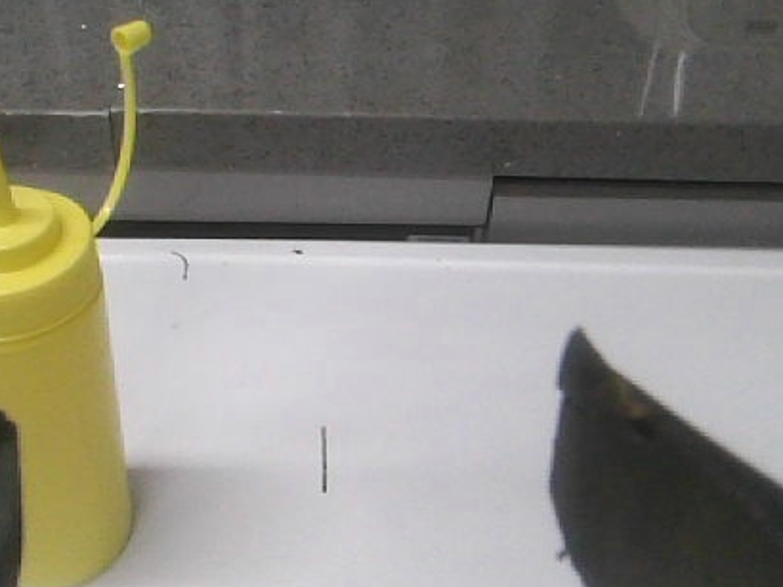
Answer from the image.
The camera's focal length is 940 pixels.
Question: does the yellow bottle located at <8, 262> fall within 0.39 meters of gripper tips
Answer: Yes

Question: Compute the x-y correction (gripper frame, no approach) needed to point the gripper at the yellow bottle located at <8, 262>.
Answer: Left 0.086 meters, then down 0.060 meters

